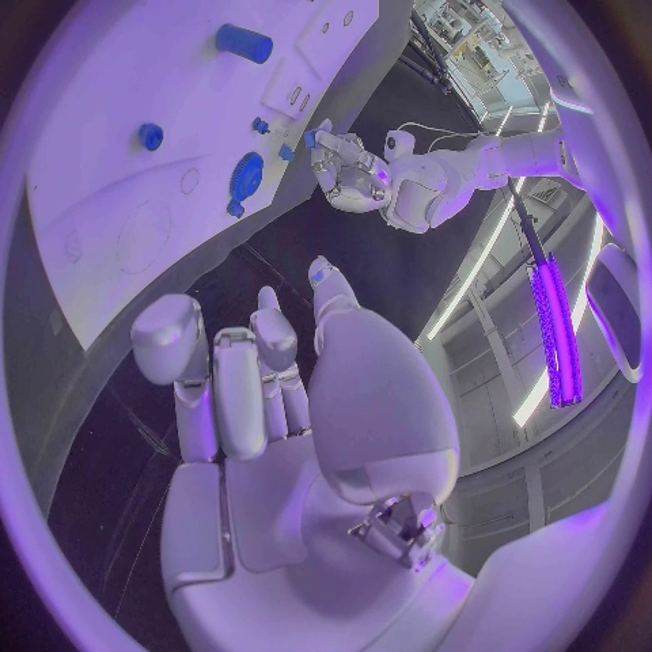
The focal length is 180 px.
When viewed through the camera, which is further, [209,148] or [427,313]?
[427,313]

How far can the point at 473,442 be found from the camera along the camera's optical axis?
179.3cm

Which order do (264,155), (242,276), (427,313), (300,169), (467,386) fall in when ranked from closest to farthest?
(264,155), (300,169), (242,276), (427,313), (467,386)

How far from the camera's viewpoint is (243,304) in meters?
0.81

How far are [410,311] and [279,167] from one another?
1.18 metres

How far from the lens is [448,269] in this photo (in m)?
1.10

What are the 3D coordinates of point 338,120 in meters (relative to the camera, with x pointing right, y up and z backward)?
(0.056, 0.465, -0.391)

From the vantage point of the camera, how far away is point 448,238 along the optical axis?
1.02m

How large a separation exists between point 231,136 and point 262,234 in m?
0.89

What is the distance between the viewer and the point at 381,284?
1136mm

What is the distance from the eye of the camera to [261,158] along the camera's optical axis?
0.21 meters

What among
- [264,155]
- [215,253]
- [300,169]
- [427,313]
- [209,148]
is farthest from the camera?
[427,313]

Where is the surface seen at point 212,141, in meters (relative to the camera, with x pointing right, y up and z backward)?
(-0.102, 0.141, -0.124)

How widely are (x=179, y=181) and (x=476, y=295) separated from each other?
3102 millimetres

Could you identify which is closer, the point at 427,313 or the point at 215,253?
the point at 215,253

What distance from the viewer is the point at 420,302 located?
118.8 centimetres

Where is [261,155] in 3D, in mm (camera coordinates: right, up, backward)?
(-87, 207, -224)

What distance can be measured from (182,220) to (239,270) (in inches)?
28.74

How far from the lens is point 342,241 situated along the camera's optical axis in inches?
40.58

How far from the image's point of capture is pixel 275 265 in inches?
41.10

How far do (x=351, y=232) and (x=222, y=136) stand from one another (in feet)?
3.18

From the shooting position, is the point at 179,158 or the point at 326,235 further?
the point at 326,235

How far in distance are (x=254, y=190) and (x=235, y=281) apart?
644 millimetres
